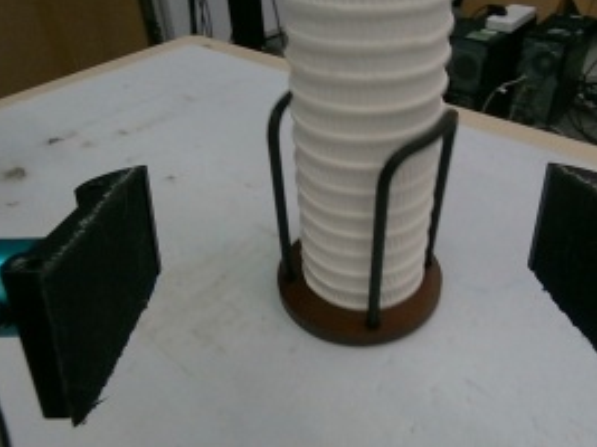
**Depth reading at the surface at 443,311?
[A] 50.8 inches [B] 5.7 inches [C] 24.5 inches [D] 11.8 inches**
[D] 11.8 inches

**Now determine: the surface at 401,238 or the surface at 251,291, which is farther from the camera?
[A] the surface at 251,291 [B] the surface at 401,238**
[A] the surface at 251,291

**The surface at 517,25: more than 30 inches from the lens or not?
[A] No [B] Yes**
[B] Yes

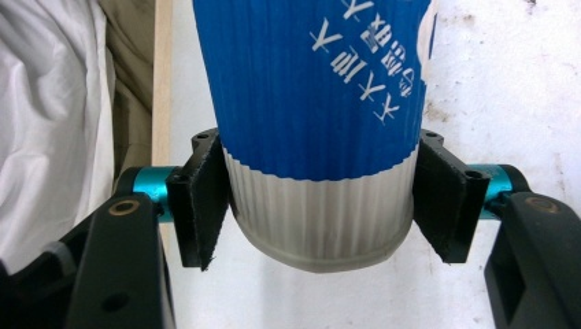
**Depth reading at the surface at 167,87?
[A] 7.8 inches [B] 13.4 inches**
[A] 7.8 inches

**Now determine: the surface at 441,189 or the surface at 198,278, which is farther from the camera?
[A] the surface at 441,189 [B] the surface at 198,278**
[B] the surface at 198,278

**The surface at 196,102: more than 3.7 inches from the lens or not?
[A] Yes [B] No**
[A] Yes

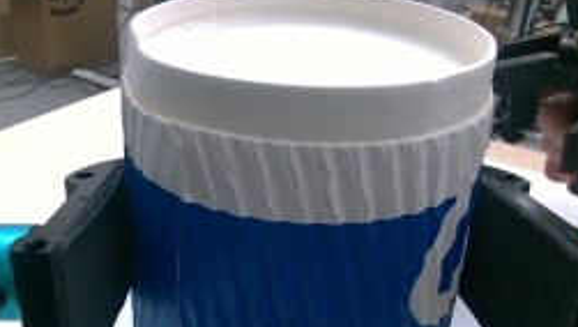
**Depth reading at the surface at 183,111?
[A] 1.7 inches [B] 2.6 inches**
[B] 2.6 inches

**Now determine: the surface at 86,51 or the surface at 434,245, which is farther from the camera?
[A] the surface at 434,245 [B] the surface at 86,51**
[B] the surface at 86,51

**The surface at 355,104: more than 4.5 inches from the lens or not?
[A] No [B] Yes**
[A] No

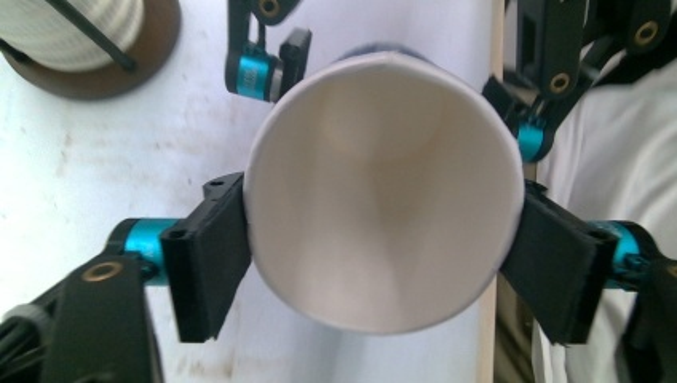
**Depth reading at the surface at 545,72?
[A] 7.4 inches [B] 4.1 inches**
[B] 4.1 inches

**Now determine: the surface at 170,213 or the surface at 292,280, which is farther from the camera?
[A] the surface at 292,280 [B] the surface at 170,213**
[B] the surface at 170,213

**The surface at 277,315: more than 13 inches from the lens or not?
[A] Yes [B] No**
[B] No

